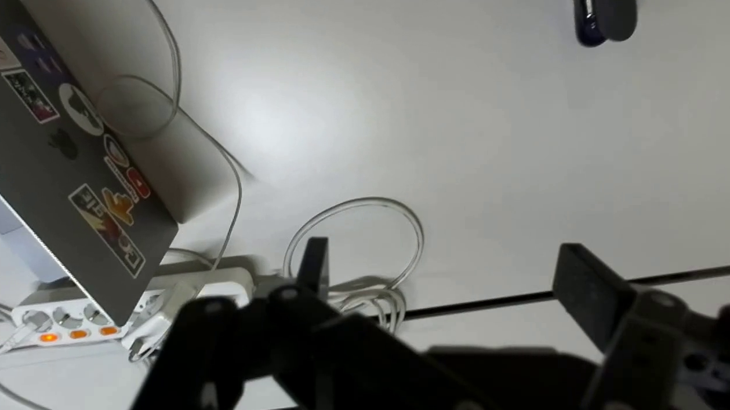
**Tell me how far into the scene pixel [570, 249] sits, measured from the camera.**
Approx. 152 millimetres.

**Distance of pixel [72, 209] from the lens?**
Approx. 377 millimetres.

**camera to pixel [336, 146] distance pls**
Approx. 526 millimetres.

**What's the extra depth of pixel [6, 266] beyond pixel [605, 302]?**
Approx. 452 millimetres.

